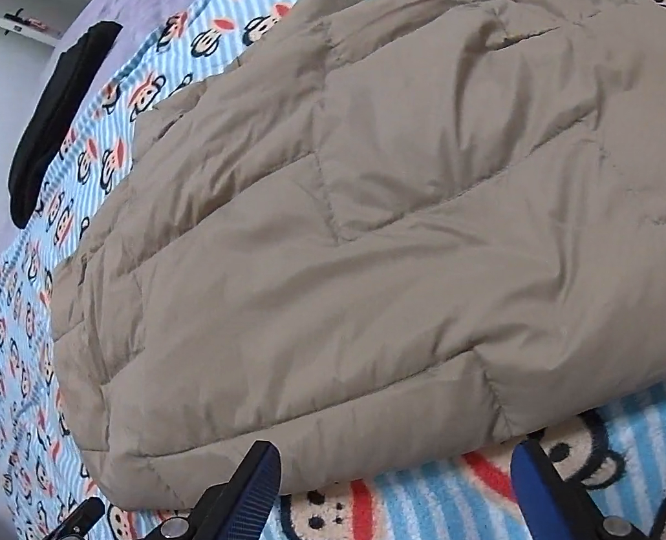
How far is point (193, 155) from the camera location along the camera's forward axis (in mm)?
229

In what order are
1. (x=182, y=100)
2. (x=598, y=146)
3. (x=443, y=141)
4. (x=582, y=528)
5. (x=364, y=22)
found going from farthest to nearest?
(x=182, y=100), (x=364, y=22), (x=443, y=141), (x=598, y=146), (x=582, y=528)

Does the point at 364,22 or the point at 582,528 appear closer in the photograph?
the point at 582,528

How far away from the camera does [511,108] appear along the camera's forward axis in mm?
148

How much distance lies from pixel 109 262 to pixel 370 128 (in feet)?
0.683

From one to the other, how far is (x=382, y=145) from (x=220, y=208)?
96mm

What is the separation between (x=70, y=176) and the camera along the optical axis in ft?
1.852

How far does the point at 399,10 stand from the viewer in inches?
7.97

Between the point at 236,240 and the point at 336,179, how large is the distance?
59mm

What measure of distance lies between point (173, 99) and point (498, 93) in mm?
303

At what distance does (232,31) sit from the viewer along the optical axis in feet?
1.349

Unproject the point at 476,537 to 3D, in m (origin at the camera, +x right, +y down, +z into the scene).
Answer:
(0.068, 0.130, 0.153)

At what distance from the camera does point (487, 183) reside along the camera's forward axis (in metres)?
0.150

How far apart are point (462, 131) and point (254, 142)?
0.113 m

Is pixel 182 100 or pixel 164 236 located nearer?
pixel 164 236

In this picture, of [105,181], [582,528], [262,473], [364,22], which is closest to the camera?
[582,528]

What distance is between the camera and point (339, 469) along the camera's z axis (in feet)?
0.526

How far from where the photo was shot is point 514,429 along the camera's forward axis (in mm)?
132

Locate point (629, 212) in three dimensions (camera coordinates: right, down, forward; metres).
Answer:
(0.103, -0.026, 0.113)

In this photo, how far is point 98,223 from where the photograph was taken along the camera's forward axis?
0.317m

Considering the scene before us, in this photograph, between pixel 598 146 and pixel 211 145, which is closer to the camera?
pixel 598 146

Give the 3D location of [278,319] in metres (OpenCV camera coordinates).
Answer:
(-0.025, 0.022, 0.177)

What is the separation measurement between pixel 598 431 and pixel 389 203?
138 mm
